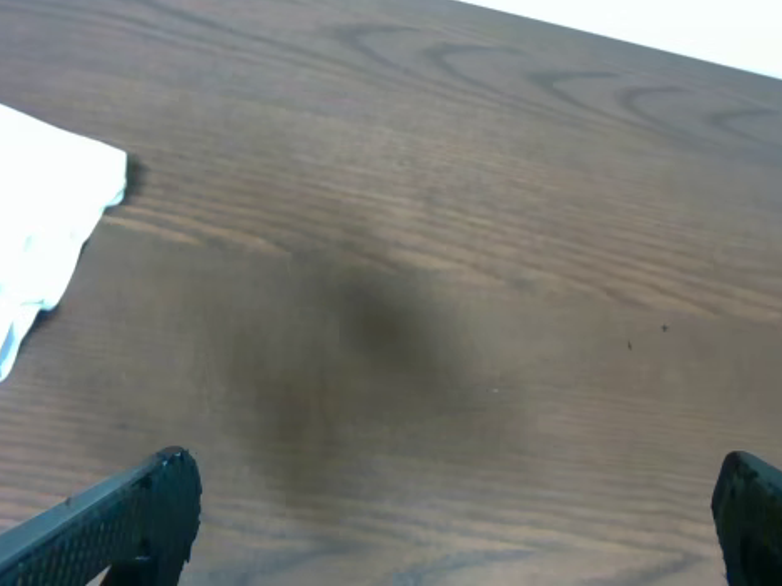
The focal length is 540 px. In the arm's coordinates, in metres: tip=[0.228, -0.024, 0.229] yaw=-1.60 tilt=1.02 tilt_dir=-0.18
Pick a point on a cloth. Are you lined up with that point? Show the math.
Cloth: at (17, 182)
Spot straight below the gripper: (342, 569)
Offset right in the image: about -0.219 m
Offset up in the image: about 0.199 m
Image right, in the arm's axes = (cos(yaw), sin(yaw)) = (cos(-1.60), sin(-1.60)) = (-0.029, -1.000)
Image up, in the arm's axes = (-sin(yaw), cos(yaw)) = (1.000, -0.029)
Move = offset right * image right + offset up * image up = -0.219 * (-0.029, -1.000) + 0.199 * (1.000, -0.029) = (0.205, 0.213) m
New position = tip + move = (0.228, -0.024) + (0.205, 0.213) = (0.433, 0.189) m
Length of the move = sqrt(0.205^2 + 0.213^2) = 0.296 m
Lined up (within 0.02 m)? 0.296 >= 0.02, so no
